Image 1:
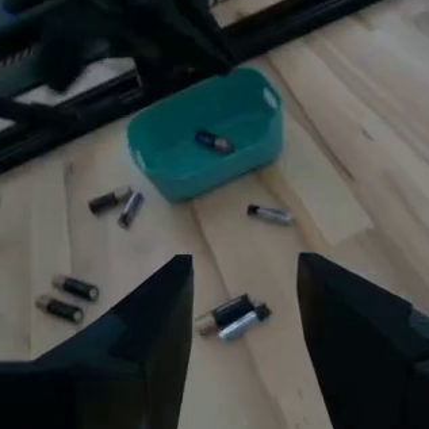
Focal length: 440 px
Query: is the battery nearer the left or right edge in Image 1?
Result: Left.
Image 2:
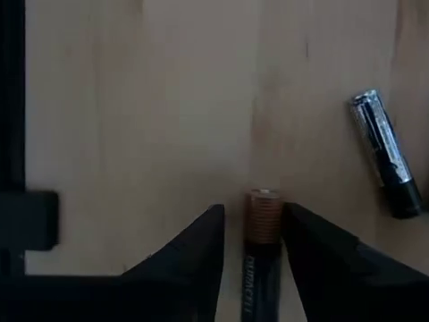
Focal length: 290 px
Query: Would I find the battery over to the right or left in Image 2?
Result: Right.
